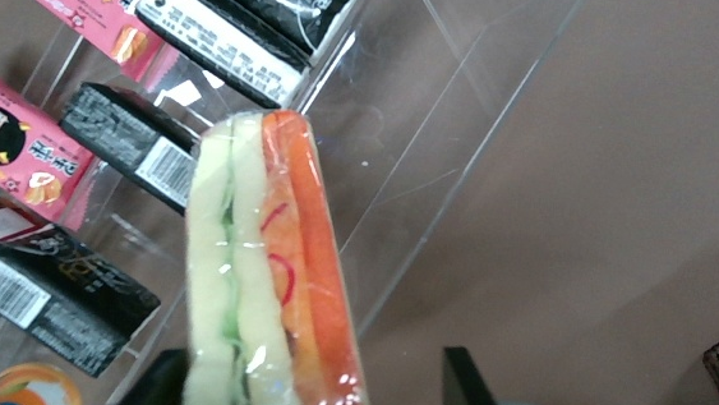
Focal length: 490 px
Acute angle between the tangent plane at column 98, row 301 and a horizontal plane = 85°
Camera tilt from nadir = 9°
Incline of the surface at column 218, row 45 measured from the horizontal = 1°
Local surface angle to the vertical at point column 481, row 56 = 90°
